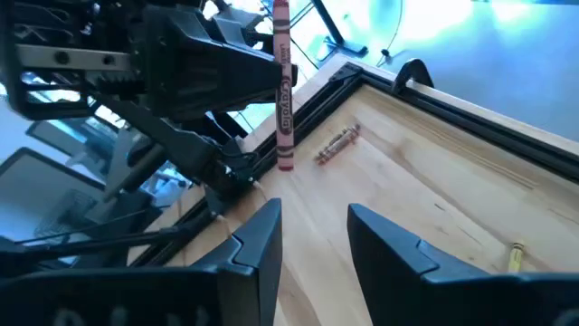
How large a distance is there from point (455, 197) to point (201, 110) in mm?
334

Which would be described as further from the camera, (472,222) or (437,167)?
(437,167)

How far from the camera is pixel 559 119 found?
3.881 feet

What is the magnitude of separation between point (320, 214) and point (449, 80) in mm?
1537

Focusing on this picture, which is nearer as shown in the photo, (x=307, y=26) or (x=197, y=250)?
(x=197, y=250)

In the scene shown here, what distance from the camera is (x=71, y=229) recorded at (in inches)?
66.84

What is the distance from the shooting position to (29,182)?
159.4 centimetres

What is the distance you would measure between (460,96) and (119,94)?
5.611 feet

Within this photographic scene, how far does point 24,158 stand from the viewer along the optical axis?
158.2 centimetres

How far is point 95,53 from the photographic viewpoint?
14.6cm

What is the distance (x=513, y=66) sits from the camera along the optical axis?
146.1 centimetres

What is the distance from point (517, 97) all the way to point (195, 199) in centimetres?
147.0

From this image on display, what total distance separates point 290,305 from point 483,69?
168.2 cm

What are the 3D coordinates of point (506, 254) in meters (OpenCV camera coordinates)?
(0.221, 0.095, 0.305)

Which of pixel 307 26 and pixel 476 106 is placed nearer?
pixel 476 106

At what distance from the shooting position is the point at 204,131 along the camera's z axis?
712 mm

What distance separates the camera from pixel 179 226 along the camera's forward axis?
2.123 ft

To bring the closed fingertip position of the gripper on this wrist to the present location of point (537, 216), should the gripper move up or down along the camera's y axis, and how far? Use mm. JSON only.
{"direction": "down", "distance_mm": 38}

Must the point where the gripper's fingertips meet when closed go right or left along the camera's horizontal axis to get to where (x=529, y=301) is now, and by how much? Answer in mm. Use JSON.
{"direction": "right", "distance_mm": 19}

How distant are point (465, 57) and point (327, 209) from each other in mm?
1665

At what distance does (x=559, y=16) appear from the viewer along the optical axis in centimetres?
147.4

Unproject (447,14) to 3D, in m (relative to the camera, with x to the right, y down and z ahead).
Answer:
(1.051, -1.021, 2.011)

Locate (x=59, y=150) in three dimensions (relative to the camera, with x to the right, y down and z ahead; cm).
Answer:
(-200.0, -10.5, 247.2)

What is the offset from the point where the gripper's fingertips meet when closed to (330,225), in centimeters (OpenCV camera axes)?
(4.5, 7.8, 34.7)

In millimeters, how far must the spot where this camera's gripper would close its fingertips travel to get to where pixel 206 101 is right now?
96

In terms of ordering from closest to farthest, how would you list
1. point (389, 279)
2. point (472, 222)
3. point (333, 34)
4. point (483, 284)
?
1. point (483, 284)
2. point (389, 279)
3. point (472, 222)
4. point (333, 34)

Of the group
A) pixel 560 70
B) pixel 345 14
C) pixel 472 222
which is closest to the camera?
pixel 472 222
